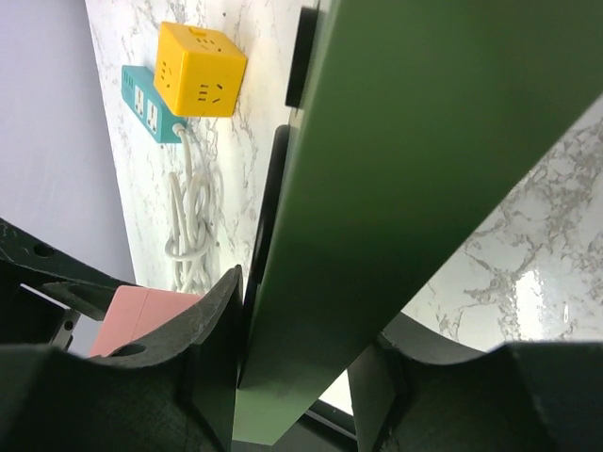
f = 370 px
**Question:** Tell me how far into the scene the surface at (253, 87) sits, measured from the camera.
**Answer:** About 32 cm.

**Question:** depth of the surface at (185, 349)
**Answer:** About 7 cm.

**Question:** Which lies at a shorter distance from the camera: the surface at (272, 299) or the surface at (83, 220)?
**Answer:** The surface at (272, 299).

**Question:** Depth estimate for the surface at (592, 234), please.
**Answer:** About 15 cm.

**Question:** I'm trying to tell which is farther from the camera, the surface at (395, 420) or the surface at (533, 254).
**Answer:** The surface at (533, 254).

